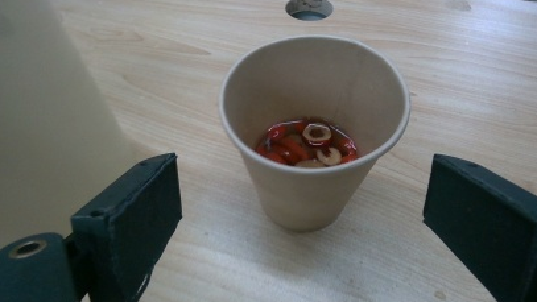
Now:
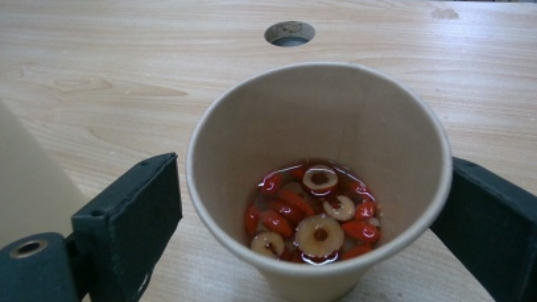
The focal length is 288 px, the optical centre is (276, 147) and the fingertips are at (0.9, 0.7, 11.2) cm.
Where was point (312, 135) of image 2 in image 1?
[314, 96]
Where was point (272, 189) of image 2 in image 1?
[277, 136]
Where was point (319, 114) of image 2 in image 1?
[322, 78]
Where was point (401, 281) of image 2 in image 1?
[370, 222]
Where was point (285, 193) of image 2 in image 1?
[287, 141]
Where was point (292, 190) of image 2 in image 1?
[293, 140]
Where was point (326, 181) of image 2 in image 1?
[322, 135]
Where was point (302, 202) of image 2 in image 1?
[300, 149]
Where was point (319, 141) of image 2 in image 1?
[320, 102]
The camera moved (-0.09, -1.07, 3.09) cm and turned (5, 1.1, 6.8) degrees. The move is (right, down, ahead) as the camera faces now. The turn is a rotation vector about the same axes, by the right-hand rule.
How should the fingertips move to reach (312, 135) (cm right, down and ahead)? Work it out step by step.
In image 1: (314, 96)
Lens distortion: small
With the camera's turn undone = (314, 96) rotated by (-5, -1.1, -6.8) degrees = (303, 118)
Disparity in y = 118 - 135 = -17 px
Pixels from centre = 118 - 147 = -29 px
Depth = (focal length · move down - pixels from centre · move ahead) / disparity = (288 · (-1.07) - (-29) · 3.09) / (-17) = (-308.16 - (-89.61)) / (-17) = -218.55 / (-17) = 12.9 cm
Right of the camera = (x - centre x) · depth / focal length = (312 - 276) · 12.9 / 288 = 1.6 cm
Down from the camera = (y - centre y) · depth / focal length = (135 - 147) · 12.9 / 288 = -0.5 cm
Offset = (right, down, depth) - fingertips = (1.6, -0.5, 12.9) - (0.9, 0.7, 11.2) = (0.7, -1.2, 1.7) cm
Between the fingers? no
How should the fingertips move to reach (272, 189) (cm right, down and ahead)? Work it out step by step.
In image 1: (277, 136)
Lens distortion: small
With the camera's turn undone = (277, 136) rotated by (-5, -1.1, -6.8) degrees = (272, 161)
Disparity in y = 161 - 189 = -28 px
Pixels from centre = 161 - 147 = 14 px
Depth = (focal length · move down - pixels from centre · move ahead) / disparity = (288 · (-1.07) - 14 · 3.09) / (-28) = (-308.16 - 43.26) / (-28) = -351.42 / (-28) = 12.6 cm
Right of the camera = (x - centre x) · depth / focal length = (272 - 276) · 12.6 / 288 = -0.2 cm
Down from the camera = (y - centre y) · depth / focal length = (189 - 147) · 12.6 / 288 = 1.8 cm
Offset = (right, down, depth) - fingertips = (-0.2, 1.8, 12.6) - (0.9, 0.7, 11.2) = (-1.1, 1.1, 1.4) cm
Between the fingers? maybe
